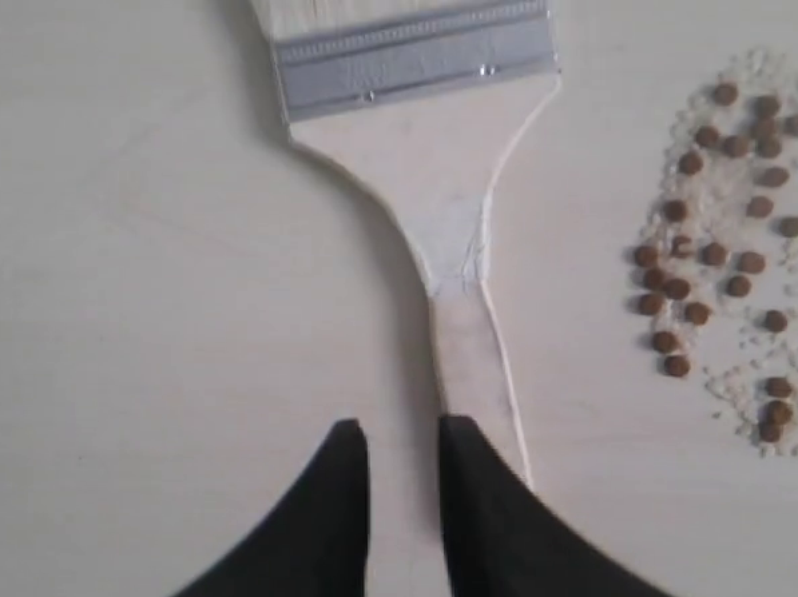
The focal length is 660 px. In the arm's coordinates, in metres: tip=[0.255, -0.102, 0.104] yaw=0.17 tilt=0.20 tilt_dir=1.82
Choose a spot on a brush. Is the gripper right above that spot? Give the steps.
Brush: at (413, 94)
Going straight down, the gripper lands at: (403, 328)
Gap right in the image ≈ 0.002 m
Gap up in the image ≈ 0.083 m
Image right, in the arm's axes = (cos(yaw), sin(yaw)) = (cos(0.17), sin(0.17)) = (0.986, 0.169)
Image up, in the arm's axes = (-sin(yaw), cos(yaw)) = (-0.169, 0.986)
Move = gap right * image right + gap up * image up = 0.002 * (0.986, 0.169) + 0.083 * (-0.169, 0.986) = (-0.012, 0.082) m
Goal = tip + move = (0.255, -0.102) + (-0.012, 0.082) = (0.243, -0.020) m
Distance to move = sqrt((-0.012)^2 + 0.082^2) = 0.083 m
Lined up (within 0.02 m)? 0.083 >= 0.02, so no
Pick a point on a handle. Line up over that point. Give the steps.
Handle: at (472, 366)
Going straight down, the gripper lands at: (403, 328)
Gap right in the image ≈ 0.024 m
Gap up in the image ≈ -0.010 m
Image right, in the arm's axes = (cos(yaw), sin(yaw)) = (cos(0.17), sin(0.17)) = (0.986, 0.169)
Image up, in the arm's axes = (-sin(yaw), cos(yaw)) = (-0.169, 0.986)
Move = gap right * image right + gap up * image up = 0.024 * (0.986, 0.169) + (-0.010) * (-0.169, 0.986) = (0.025, -0.006) m
Goal = tip + move = (0.255, -0.102) + (0.025, -0.006) = (0.280, -0.108) m
Distance to move = sqrt(0.025^2 + (-0.006)^2) = 0.026 m
Lined up to begin with (within 0.02 m)? 0.026 >= 0.02, so no
